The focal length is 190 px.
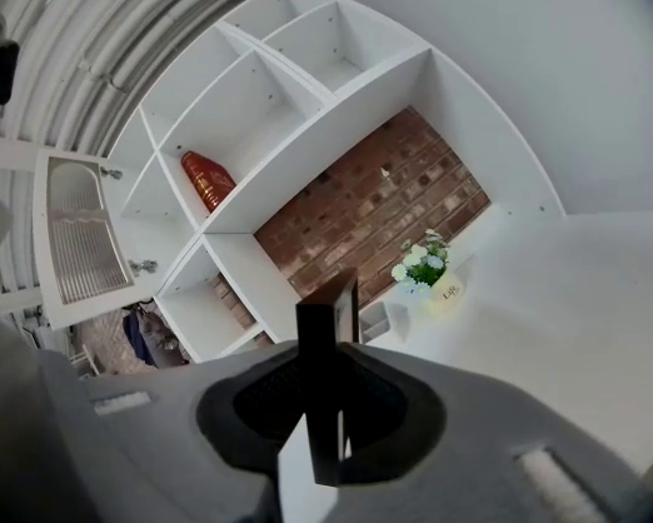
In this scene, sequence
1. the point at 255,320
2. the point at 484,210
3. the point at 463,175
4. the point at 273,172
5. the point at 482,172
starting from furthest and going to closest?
the point at 255,320 > the point at 463,175 > the point at 484,210 > the point at 482,172 > the point at 273,172

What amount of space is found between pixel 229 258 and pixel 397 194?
0.555 meters

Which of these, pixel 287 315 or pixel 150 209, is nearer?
pixel 287 315

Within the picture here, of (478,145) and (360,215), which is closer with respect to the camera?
(478,145)

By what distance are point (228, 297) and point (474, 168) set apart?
3.340 ft

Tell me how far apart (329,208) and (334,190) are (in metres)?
0.064

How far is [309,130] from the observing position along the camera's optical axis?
13.33 inches

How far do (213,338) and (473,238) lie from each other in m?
0.889

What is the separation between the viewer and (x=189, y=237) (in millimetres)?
656

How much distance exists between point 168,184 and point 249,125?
0.361 m

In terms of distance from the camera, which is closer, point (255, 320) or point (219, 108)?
point (219, 108)

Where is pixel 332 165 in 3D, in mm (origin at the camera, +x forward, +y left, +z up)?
(619, -21, 336)

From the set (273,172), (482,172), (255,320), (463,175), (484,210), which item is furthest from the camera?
(255,320)

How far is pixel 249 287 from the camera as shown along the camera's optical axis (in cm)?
43.1

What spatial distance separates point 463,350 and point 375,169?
57.9cm

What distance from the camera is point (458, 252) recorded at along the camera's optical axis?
1.726 ft

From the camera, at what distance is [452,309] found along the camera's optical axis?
1.310ft

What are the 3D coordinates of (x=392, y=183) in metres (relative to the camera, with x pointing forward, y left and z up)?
(0.600, -0.227, 0.266)

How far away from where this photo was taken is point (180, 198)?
39.1 cm

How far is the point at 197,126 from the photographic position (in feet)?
1.378

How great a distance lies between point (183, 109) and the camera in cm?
52.7

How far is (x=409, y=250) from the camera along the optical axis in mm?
624

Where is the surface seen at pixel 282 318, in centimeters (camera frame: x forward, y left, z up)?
(46.1, 11.1, -14.4)
